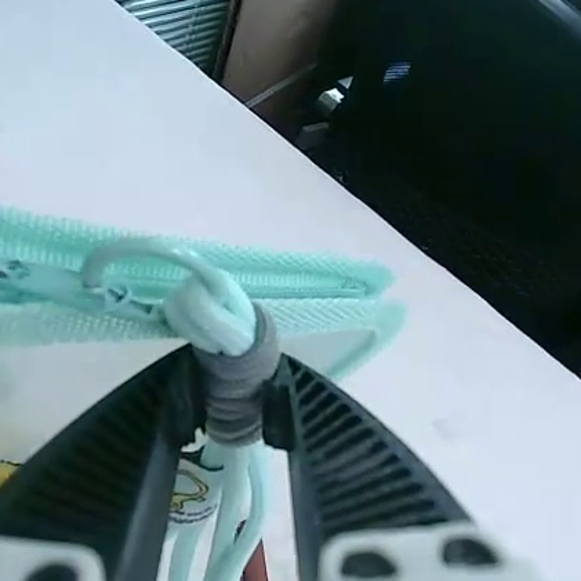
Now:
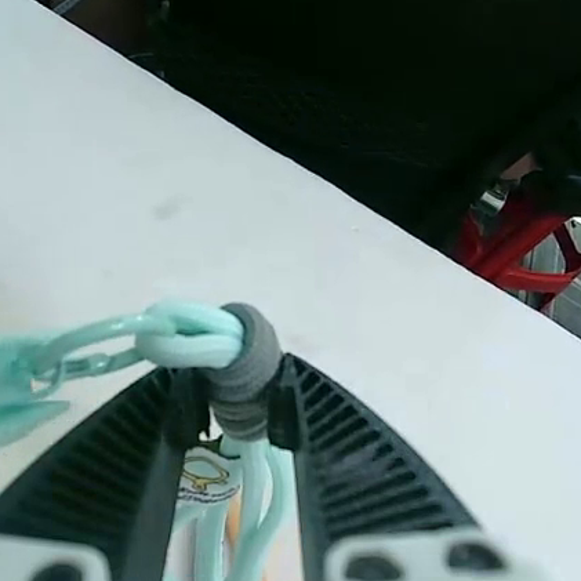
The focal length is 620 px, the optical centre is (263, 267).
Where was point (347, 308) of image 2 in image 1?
[519, 426]
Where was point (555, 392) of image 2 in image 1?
out of view
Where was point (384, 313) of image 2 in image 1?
[555, 441]
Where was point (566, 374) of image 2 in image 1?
out of view
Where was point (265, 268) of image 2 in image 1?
[447, 370]
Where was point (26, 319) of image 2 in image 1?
hidden
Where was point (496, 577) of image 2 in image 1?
on the gripper
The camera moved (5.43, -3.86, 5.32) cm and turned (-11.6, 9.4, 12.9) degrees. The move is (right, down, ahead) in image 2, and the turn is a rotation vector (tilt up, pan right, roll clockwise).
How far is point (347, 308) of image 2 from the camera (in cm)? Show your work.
Match in image 1: (519, 426)
Lens distortion: small
With the camera's turn undone = (519, 426) rotated by (11.6, -9.4, -12.9) degrees = (416, 248)
Disparity in x = 416 - 347 = 69 px
Pixels from centre = 416 - 263 = 153 px
Depth = (focal length * move right - pixels from centre * move ahead) / disparity = (620 * 5.43 - 153 * 5.32) / 69 = (3366.6 - 813.96) / 69 = 2552.64 / 69 = 37.0 cm
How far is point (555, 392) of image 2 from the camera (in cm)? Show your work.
Match in image 1: out of view, so can't triangulate
Depth by eye: about 38.6 cm
